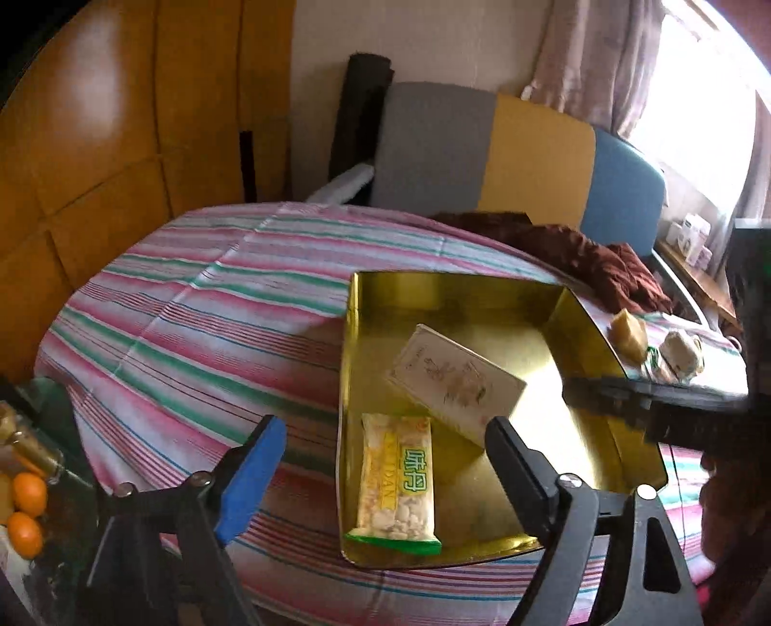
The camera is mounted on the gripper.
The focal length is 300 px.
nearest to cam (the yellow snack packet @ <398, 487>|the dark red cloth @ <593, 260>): The yellow snack packet
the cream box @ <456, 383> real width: 6 centimeters
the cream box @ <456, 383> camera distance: 21 centimeters
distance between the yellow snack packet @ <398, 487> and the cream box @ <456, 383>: 8 centimeters
